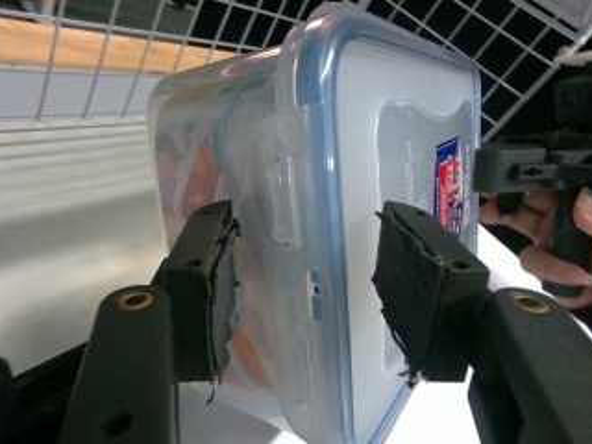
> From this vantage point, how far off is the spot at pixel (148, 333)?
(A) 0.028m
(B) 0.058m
B
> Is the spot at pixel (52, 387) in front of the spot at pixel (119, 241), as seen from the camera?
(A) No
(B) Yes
B
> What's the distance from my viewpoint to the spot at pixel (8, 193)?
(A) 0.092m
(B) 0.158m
B
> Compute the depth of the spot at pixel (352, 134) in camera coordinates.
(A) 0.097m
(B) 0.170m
A
